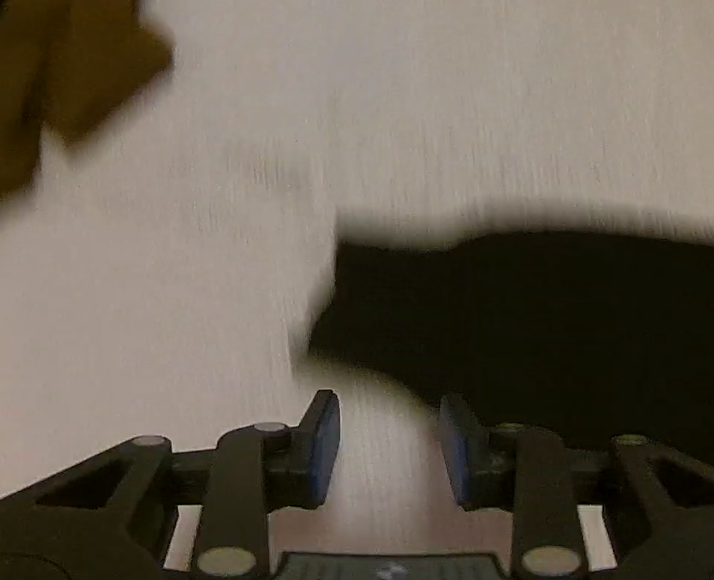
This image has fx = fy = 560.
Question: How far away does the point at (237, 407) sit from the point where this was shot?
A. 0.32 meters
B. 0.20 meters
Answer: B. 0.20 meters

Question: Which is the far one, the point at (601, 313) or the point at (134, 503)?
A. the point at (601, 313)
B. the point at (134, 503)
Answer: A. the point at (601, 313)

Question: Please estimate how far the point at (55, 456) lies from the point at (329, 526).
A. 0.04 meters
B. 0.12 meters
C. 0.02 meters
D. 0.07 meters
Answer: B. 0.12 meters

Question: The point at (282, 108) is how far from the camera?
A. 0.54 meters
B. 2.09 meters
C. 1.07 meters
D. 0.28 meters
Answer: D. 0.28 meters

